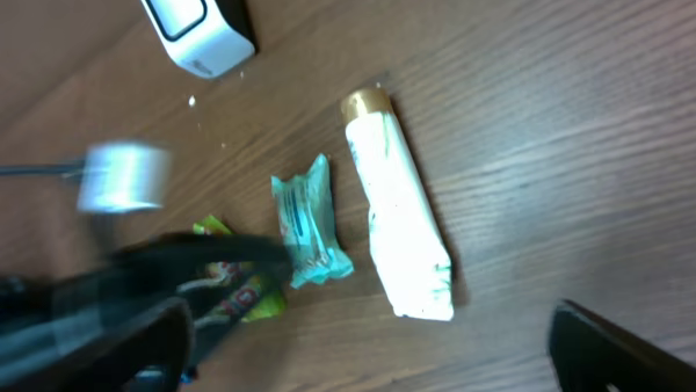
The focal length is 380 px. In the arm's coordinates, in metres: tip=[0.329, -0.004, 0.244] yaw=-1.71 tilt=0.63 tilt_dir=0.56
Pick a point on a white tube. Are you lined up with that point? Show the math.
White tube: pixel (406, 245)
Going straight down, the gripper lands at: (492, 233)
Offset right in the image ≈ -0.066 m
Offset up in the image ≈ -0.011 m
Image right, in the arm's axes = (cos(yaw), sin(yaw)) = (cos(-1.71), sin(-1.71)) = (-0.139, -0.990)
Image up, in the arm's axes = (-sin(yaw), cos(yaw)) = (0.990, -0.139)
Move = offset right * image right + offset up * image up = -0.066 * (-0.139, -0.990) + (-0.011) * (0.990, -0.139) = (-0.002, 0.067) m
Goal = tip + move = (0.329, -0.004) + (-0.002, 0.067) = (0.327, 0.063) m
Distance to move = sqrt((-0.002)^2 + 0.067^2) = 0.067 m
Lined up (within 0.02 m)? 0.067 >= 0.02, so no
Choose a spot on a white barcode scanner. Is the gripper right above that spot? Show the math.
White barcode scanner: pixel (194, 2)
Going straight down, the gripper lands at: (492, 233)
Offset right in the image ≈ -0.297 m
Offset up in the image ≈ 0.237 m
Image right, in the arm's axes = (cos(yaw), sin(yaw)) = (cos(-1.71), sin(-1.71)) = (-0.139, -0.990)
Image up, in the arm's axes = (-sin(yaw), cos(yaw)) = (0.990, -0.139)
Move = offset right * image right + offset up * image up = -0.297 * (-0.139, -0.990) + 0.237 * (0.990, -0.139) = (0.276, 0.261) m
Goal = tip + move = (0.329, -0.004) + (0.276, 0.261) = (0.605, 0.257) m
Distance to move = sqrt(0.276^2 + 0.261^2) = 0.380 m
Lined up (within 0.02 m)? 0.380 >= 0.02, so no
